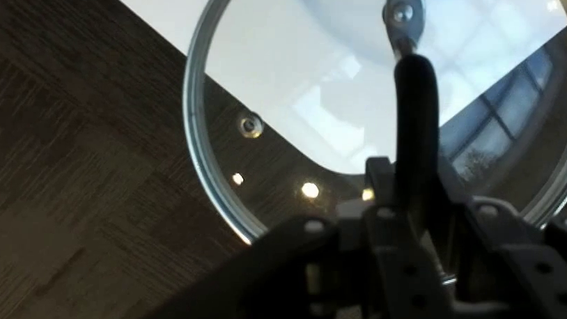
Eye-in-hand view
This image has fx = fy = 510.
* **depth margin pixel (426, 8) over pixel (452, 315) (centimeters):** 13
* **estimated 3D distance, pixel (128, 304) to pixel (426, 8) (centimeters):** 120
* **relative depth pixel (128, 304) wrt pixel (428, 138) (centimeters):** 112
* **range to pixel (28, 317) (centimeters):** 129
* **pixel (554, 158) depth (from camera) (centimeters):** 22
